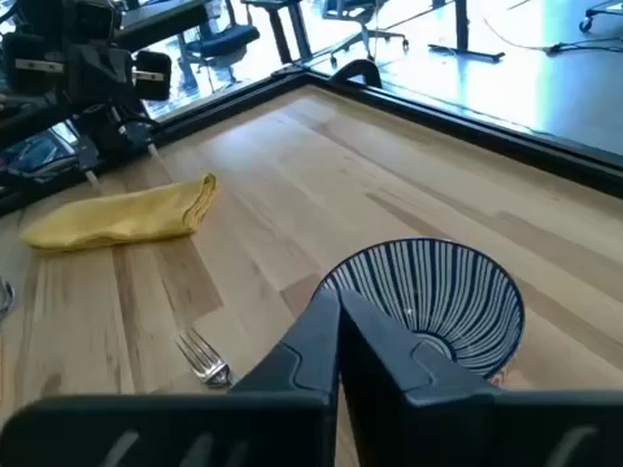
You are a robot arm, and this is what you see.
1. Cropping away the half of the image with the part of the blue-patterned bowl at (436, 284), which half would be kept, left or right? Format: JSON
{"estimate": "left"}
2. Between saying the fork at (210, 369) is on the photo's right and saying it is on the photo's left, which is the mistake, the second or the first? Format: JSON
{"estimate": "the first"}
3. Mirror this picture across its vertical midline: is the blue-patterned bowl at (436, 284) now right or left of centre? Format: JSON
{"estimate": "left"}
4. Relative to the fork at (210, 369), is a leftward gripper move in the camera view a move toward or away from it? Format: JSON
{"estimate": "toward"}
